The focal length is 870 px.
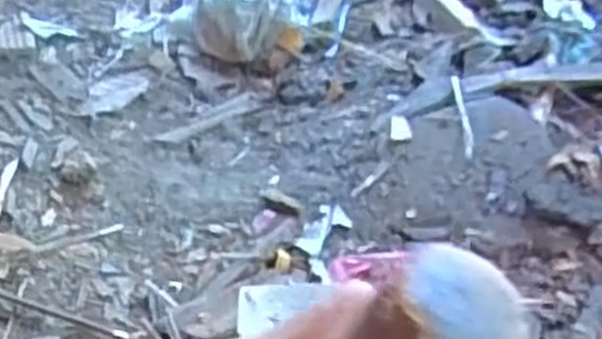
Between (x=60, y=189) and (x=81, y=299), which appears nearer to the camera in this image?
(x=81, y=299)

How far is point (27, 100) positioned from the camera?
1.112 meters

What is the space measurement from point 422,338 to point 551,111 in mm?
916

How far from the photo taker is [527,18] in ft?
3.948

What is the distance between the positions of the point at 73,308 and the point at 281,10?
20.93 inches

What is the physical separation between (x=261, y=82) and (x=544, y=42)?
36.4 centimetres

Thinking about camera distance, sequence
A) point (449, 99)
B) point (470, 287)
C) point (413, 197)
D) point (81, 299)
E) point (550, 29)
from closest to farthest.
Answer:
point (470, 287) < point (81, 299) < point (413, 197) < point (449, 99) < point (550, 29)

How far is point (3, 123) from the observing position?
3.523 feet

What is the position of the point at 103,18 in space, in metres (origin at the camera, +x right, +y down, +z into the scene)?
(-0.298, -0.228, 1.306)

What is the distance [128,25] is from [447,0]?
1.496 feet

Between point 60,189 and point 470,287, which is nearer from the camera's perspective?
point 470,287

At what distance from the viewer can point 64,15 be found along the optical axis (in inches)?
51.86

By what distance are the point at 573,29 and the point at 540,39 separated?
57 mm

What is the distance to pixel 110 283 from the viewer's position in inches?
34.62

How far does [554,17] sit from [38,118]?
69.0 centimetres

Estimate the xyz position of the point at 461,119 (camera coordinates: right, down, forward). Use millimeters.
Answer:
(180, -56, 1017)

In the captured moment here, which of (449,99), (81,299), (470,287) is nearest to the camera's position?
(470,287)

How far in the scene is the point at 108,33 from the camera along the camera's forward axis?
1251mm

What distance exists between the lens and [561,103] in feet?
3.502

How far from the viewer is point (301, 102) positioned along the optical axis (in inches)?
45.19

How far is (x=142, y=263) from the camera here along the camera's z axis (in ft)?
2.988

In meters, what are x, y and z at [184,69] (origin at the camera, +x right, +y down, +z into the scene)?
(-0.160, -0.137, 1.195)
